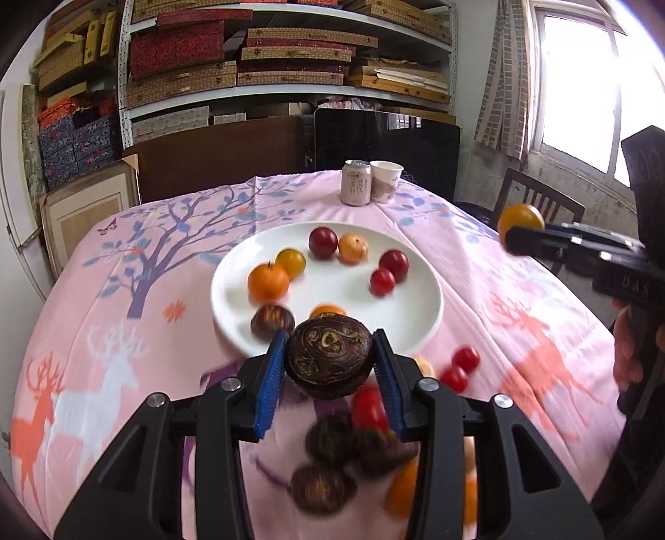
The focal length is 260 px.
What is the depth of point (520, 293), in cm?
31.3
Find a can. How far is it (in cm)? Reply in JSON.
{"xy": [356, 173], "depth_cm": 48.9}
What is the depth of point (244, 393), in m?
0.074
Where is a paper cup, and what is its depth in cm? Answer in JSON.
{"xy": [386, 173], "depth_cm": 50.0}
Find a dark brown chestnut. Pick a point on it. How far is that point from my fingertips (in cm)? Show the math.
Where the fingertips would meet: pixel (328, 340), depth ≈ 13.1 cm
Dark brown chestnut: pixel (271, 317), depth ≈ 23.2 cm
Ahead = object depth - fingertip depth = 23.2 - 13.1 = 10.1 cm
Right of the fingertips ≈ -5.3 cm
Down from the fingertips ≈ 0.6 cm
Straight-line distance = √(ahead² + right² + down²) = √(10.1² + (-5.3)² + 0.6²) = 11.4 cm
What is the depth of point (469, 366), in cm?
20.5
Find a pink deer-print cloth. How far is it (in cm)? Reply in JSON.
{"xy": [125, 329], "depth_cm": 23.3}
